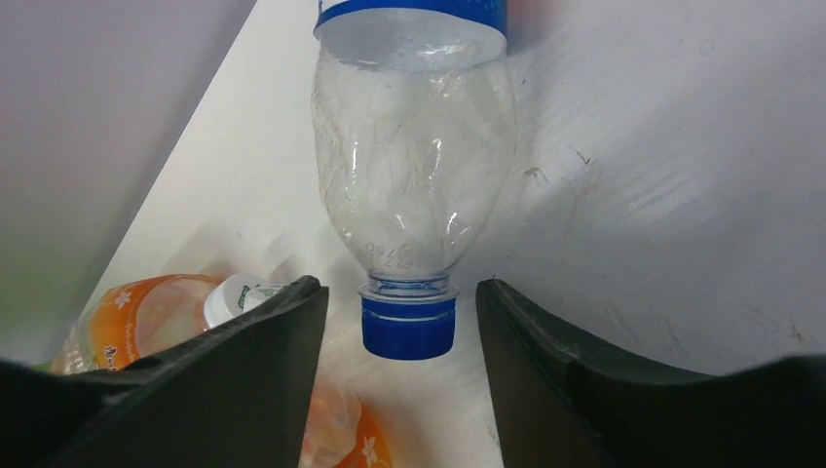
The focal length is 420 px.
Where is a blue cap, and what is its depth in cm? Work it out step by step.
Location: (408, 327)
Edges: (362, 327), (454, 326)
Span in pixels = sqrt((454 - 362)**2 + (327 - 326)**2) = 92 px
True span ~ 2.8 cm
Depth = focal length * true span / span in pixels = 420 * 2.8 / 92 = 12.8 cm
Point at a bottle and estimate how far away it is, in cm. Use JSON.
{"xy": [414, 114], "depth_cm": 12.7}
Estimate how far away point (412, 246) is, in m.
0.128
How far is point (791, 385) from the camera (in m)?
0.034
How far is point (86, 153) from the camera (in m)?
0.275
